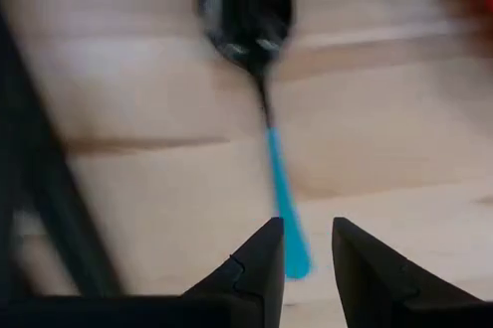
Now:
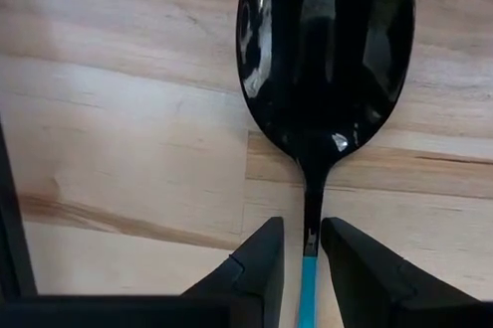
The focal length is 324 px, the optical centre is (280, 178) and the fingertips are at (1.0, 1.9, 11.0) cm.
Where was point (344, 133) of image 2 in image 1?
[269, 40]
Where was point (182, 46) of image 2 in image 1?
[150, 6]
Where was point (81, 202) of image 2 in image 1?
[113, 136]
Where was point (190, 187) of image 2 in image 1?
[183, 105]
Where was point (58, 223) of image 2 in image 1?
[96, 156]
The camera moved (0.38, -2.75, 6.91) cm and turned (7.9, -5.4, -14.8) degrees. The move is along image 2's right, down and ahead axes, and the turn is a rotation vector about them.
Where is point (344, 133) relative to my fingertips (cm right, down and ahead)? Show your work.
In image 1: (269, 40)
Lens distortion: small
Corrected for the turn = (269, 40) rotated by (-7.9, 5.4, 14.8) degrees = (328, 95)
Parallax in y = 95 - 133 = -38 px
Pixels from centre = 95 - 178 = -83 px
Depth = (focal length * move down - pixels from centre * move ahead) / parallax = (324 * (-2.75) - (-83) * 6.91) / (-38) = (-891 - (-573.53)) / (-38) = -317.47 / (-38) = 8.4 cm
Right of the camera = (x - centre x) * depth / focal length = (344 - 280) * 8.4 / 324 = 1.7 cm
Down from the camera = (y - centre y) * depth / focal length = (133 - 178) * 8.4 / 324 = -1.2 cm
From the fingertips = (right, down, depth) - fingertips = (1.7, -1.2, 8.4) - (1.0, 1.9, 11.0) = (0.7, -3.1, -2.6) cm
Between the fingers? no
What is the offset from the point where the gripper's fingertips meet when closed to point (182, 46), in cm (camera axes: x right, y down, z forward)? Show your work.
In image 1: (150, 6)
Lens distortion: small
Corrected for the turn = (150, 6) rotated by (-7.9, 5.4, 14.8) degrees = (229, 42)
Parallax in x = 229 - 182 = 47 px
Pixels from centre = 229 - 280 = -51 px
Depth = (focal length * move right - pixels from centre * move ahead) / parallax = (324 * 0.38 - (-51) * 6.91) / 47 = (123.12 - (-352.41)) / 47 = 475.53 / 47 = 10.1 cm
Right of the camera = (x - centre x) * depth / focal length = (182 - 280) * 10.1 / 324 = -3.1 cm
Down from the camera = (y - centre y) * depth / focal length = (46 - 178) * 10.1 / 324 = -4.1 cm
From the fingertips = (right, down, depth) - fingertips = (-3.1, -4.1, 10.1) - (1.0, 1.9, 11.0) = (-4.1, -6.0, -0.9) cm
Between the fingers? no
